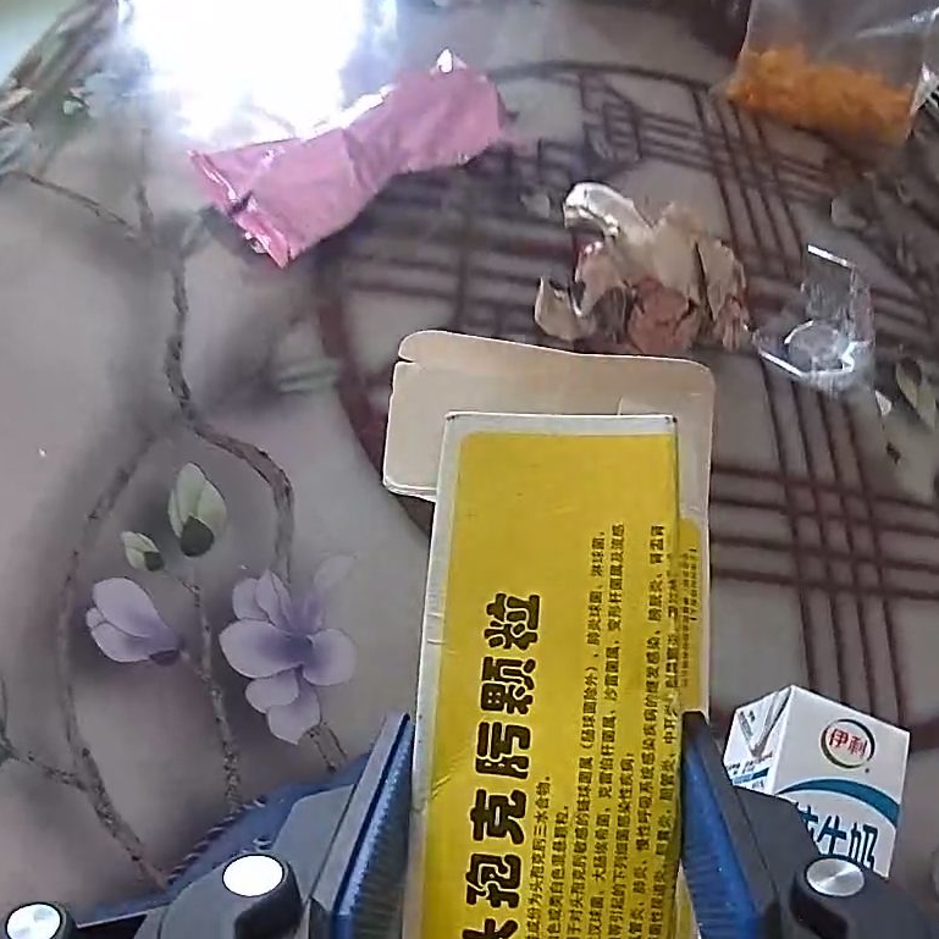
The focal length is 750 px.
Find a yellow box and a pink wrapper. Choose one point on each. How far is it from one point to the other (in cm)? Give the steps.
Yellow box: pixel (561, 602), depth ~ 11.4 cm
Pink wrapper: pixel (290, 194), depth ~ 26.8 cm
Offset in the image plane ~ 18.6 cm
Depth offset = 26.8 - 11.4 = 15.4 cm
Straight-line distance = sqrt(offset in the image plane**2 + depth offset**2) = sqrt(18.6**2 + 15.4**2) = 24.1 cm
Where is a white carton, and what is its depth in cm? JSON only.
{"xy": [799, 745], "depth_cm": 20.9}
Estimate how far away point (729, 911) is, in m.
0.077
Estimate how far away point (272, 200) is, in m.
0.266
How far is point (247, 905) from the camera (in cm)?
7.1
